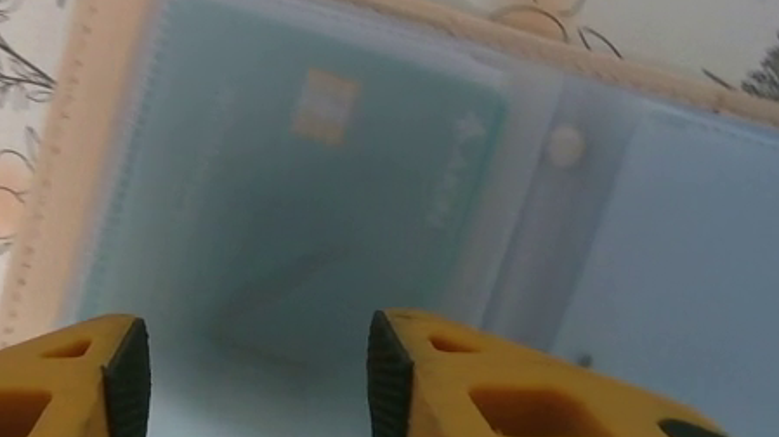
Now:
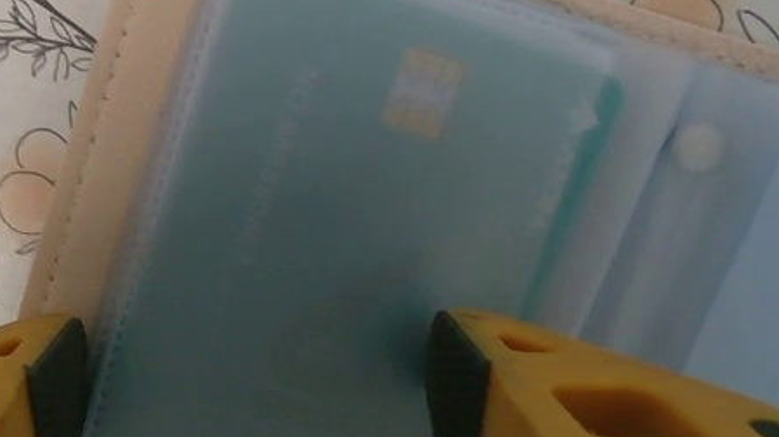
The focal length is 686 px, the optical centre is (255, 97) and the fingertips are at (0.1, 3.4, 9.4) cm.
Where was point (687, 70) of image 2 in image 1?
[559, 82]
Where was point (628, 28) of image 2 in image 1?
[505, 47]
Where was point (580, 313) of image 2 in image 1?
[480, 301]
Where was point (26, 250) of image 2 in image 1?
out of view
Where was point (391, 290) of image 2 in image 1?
[310, 277]
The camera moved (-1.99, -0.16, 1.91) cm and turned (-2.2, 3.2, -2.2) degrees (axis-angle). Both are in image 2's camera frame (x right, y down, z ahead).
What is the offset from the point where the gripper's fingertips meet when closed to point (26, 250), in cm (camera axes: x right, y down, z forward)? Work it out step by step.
Same point in image 1: out of view, so can't triangulate
Depth by eye ~ 10.2 cm
Right of the camera = (x - centre x) * depth / focal length = (26 - 255) * 10.2 / 686 = -3.4 cm
Down from the camera = (y - centre y) * depth / focal length = (250 - 97) * 10.2 / 686 = 2.3 cm
Offset = (right, down, depth) - fingertips = (-3.4, 2.3, 10.2) - (0.1, 3.4, 9.4) = (-3.5, -1.1, 0.8) cm
Would closing now pinch that exact spot? maybe
